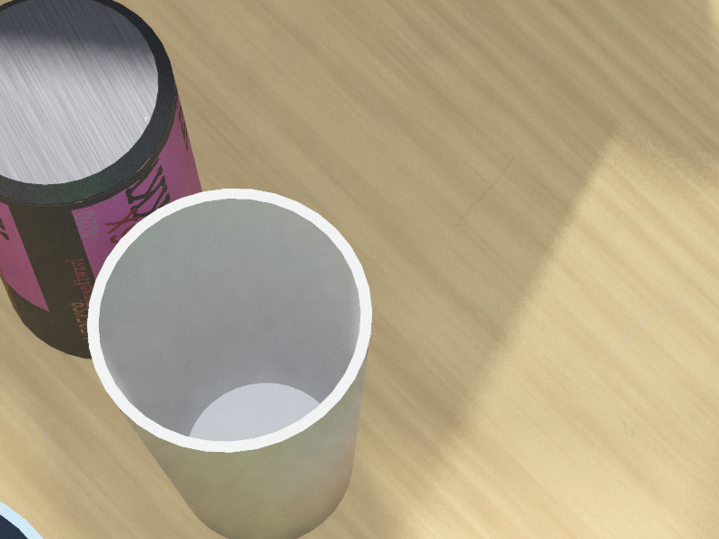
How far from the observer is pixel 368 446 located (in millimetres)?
889

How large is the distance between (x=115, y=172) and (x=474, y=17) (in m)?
0.189

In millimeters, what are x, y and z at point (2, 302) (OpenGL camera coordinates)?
(-111, -10, -914)

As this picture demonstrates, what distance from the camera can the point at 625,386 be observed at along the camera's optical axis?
89.2 centimetres

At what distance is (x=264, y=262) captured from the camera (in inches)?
32.63

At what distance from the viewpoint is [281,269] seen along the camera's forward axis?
2.721 feet

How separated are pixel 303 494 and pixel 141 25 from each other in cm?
14.0

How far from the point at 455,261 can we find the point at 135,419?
6.60 inches

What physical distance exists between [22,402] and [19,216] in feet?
0.359

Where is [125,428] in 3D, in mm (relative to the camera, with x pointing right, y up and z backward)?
(-71, -49, -895)

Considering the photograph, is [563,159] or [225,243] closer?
[225,243]

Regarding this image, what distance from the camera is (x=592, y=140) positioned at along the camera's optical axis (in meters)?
0.926

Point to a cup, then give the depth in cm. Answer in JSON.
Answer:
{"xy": [238, 356], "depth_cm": 87.8}

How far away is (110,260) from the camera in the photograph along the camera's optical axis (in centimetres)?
79.4

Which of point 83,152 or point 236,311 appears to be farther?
point 236,311

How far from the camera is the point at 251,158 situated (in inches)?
36.60

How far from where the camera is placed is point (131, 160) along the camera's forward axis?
0.798 metres
